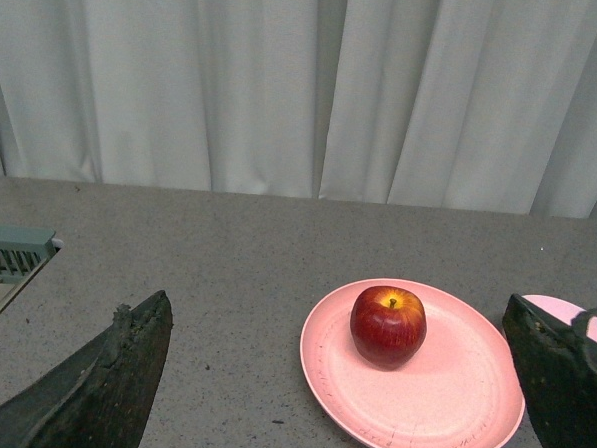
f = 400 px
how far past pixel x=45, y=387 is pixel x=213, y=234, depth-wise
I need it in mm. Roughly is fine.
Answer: About 570 millimetres.
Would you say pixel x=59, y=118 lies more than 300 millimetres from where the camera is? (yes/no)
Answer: Yes.
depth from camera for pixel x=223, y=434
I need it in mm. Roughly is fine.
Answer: About 356 millimetres.
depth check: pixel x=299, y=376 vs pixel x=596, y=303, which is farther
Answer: Pixel x=596, y=303.
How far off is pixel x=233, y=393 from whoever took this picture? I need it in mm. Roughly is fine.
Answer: About 393 millimetres.
